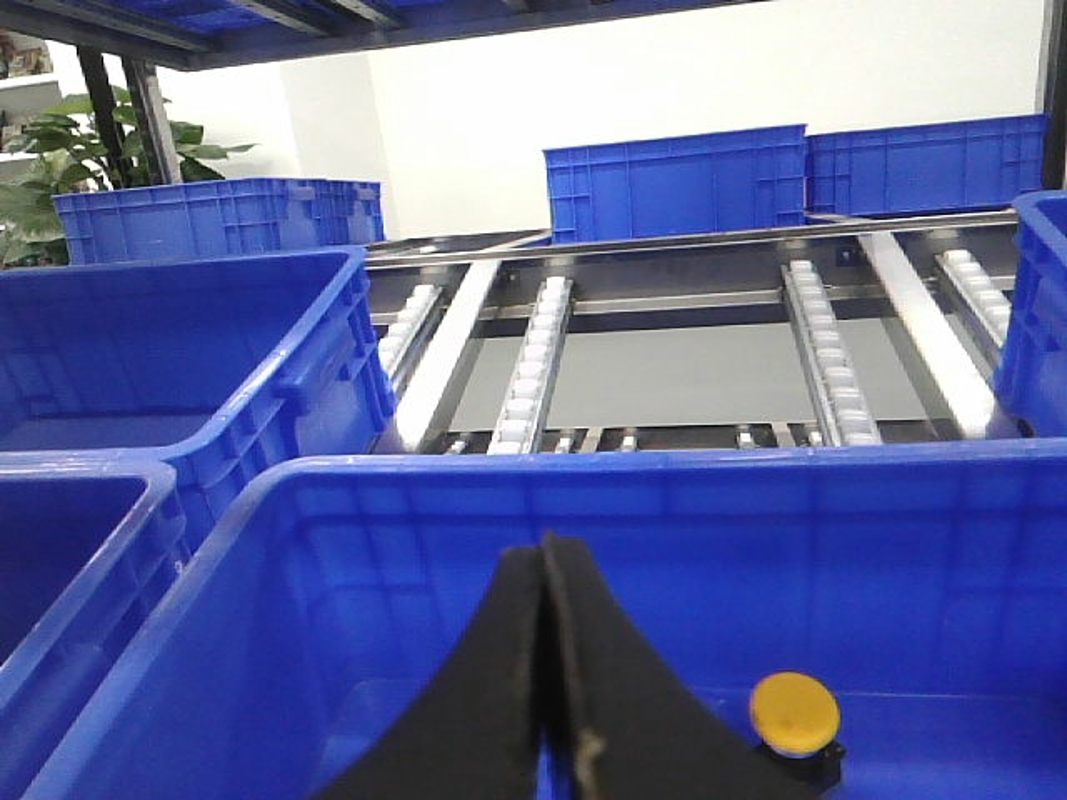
Operator: What's the actual width across the yellow button? (in inches) Leave out the unit.
Robot: 1.4
Operator: i need the depth for the yellow button
(in inches) Leave out the unit.
Robot: 14.1
